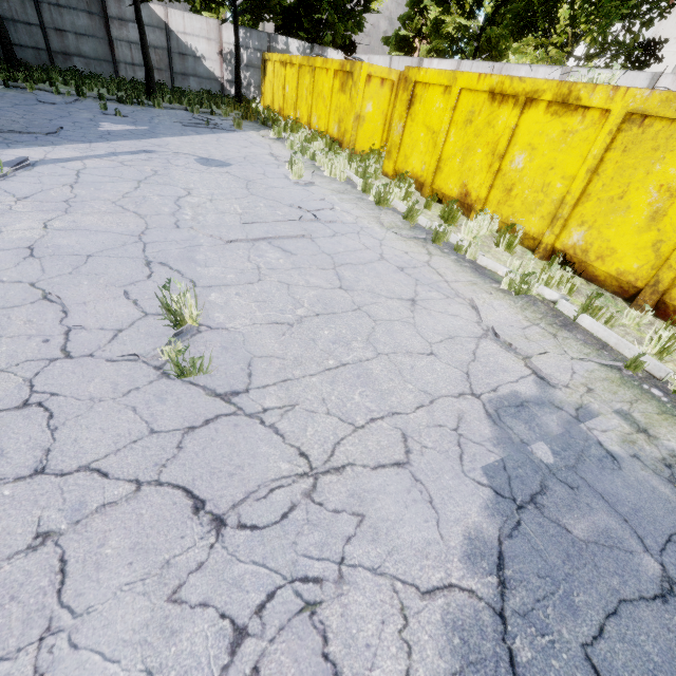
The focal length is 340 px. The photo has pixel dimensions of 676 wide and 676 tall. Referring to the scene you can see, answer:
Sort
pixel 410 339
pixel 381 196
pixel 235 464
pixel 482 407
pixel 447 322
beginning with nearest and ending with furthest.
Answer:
pixel 235 464, pixel 482 407, pixel 410 339, pixel 447 322, pixel 381 196

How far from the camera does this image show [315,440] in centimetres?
240

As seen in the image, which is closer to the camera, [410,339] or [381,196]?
[410,339]

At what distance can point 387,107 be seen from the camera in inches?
454

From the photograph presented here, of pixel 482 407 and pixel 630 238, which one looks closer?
pixel 482 407

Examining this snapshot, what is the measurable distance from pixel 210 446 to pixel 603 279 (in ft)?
21.1

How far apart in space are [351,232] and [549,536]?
4.97 metres

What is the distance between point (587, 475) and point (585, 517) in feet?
1.27

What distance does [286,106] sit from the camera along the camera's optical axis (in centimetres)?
1639

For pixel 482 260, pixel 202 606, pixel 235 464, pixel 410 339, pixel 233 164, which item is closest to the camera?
pixel 202 606

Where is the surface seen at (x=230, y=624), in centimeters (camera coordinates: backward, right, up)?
(-154, -49, -131)

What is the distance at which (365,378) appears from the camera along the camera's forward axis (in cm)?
299

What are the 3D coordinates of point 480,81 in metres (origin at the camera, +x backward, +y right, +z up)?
(-6.95, 2.92, 5.26)

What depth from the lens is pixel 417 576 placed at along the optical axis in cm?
182

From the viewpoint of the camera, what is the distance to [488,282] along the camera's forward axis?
5125mm

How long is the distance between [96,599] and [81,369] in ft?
5.38

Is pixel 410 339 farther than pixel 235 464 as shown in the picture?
Yes

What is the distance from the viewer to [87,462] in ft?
6.63

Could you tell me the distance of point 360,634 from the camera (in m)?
1.59

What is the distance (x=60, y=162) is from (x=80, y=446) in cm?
689

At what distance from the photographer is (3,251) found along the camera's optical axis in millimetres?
3662

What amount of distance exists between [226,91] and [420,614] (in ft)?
90.6

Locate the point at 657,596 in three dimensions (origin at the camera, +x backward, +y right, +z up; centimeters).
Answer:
(-194, 183, -148)
